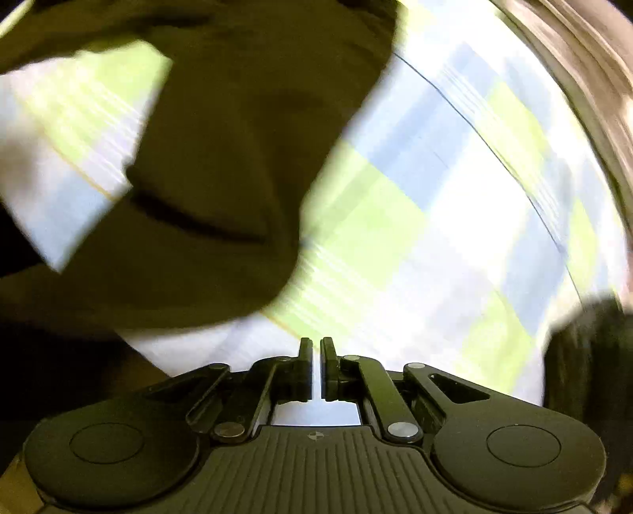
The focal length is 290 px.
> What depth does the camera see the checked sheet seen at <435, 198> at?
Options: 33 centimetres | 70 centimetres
33 centimetres
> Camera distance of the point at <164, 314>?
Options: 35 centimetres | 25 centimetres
25 centimetres
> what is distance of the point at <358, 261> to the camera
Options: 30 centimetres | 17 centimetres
30 centimetres
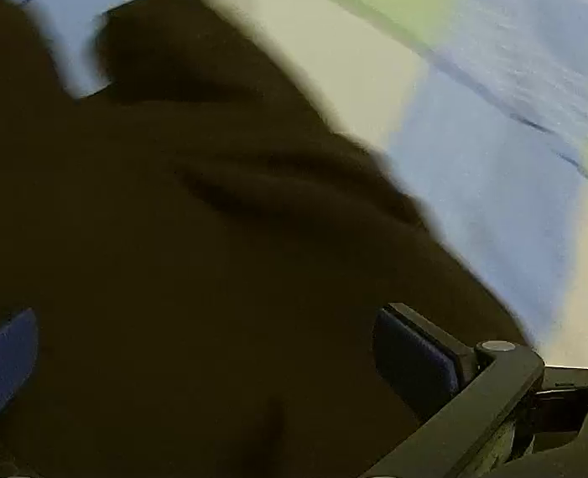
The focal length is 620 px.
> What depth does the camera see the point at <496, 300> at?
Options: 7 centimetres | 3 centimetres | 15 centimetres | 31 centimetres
31 centimetres
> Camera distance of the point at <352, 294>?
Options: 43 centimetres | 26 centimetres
26 centimetres
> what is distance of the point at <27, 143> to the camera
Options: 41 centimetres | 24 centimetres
24 centimetres
